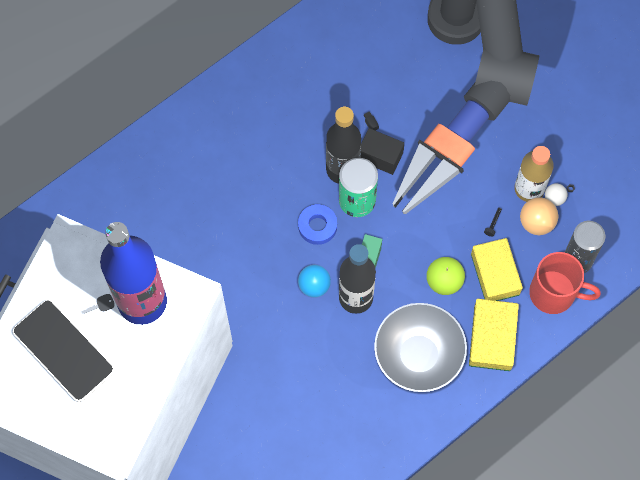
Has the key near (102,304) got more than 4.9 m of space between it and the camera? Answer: Nope
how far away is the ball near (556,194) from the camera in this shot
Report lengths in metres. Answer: 2.65 m
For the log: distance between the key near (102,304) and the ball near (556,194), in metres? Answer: 0.85 m
